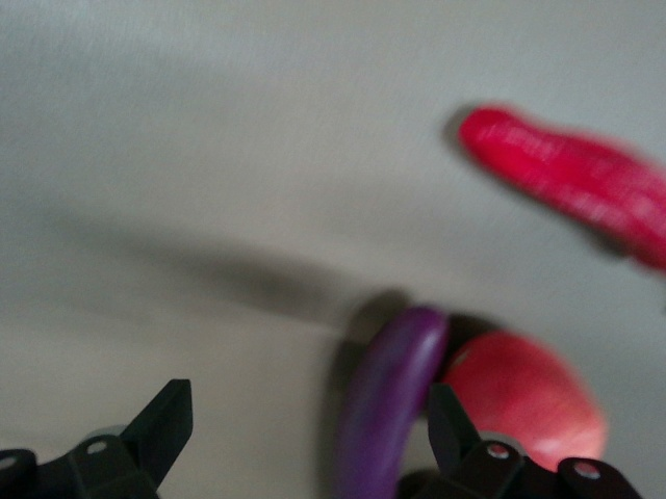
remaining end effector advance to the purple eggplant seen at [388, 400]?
Approx. 2.9 cm.

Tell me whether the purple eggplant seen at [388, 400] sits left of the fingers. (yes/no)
No.

